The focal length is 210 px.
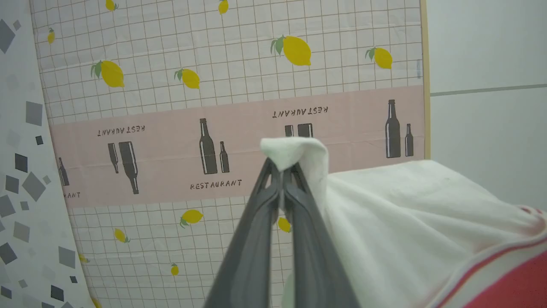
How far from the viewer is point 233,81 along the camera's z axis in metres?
0.65

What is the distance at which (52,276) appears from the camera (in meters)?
0.78

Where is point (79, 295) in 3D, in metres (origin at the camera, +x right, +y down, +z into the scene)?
(-0.783, 0.611, 0.781)

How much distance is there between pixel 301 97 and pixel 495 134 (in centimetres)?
86.5

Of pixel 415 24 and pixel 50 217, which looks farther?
pixel 50 217

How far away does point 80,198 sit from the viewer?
72.0 centimetres

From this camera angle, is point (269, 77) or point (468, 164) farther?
point (468, 164)

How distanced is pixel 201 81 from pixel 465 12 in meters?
1.05

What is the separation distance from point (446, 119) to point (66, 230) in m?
1.54

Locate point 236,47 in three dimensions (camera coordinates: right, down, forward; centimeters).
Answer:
(-11.1, -30.4, 63.9)

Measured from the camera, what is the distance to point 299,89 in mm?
649

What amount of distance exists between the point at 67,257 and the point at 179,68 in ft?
2.79

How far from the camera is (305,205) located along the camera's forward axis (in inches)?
2.91

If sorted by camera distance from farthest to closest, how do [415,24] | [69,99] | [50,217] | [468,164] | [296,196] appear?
1. [468,164]
2. [50,217]
3. [69,99]
4. [415,24]
5. [296,196]

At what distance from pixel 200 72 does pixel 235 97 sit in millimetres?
136

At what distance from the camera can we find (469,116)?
2.688 feet

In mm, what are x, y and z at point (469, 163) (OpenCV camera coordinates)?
(825, 75, 838)

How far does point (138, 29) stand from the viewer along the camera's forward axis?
64.0 centimetres

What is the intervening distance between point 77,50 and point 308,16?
0.75m

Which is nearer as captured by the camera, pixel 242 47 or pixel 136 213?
pixel 242 47

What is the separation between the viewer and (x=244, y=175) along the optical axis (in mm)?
687

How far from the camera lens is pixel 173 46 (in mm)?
644

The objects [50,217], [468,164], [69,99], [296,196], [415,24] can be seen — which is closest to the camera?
[296,196]
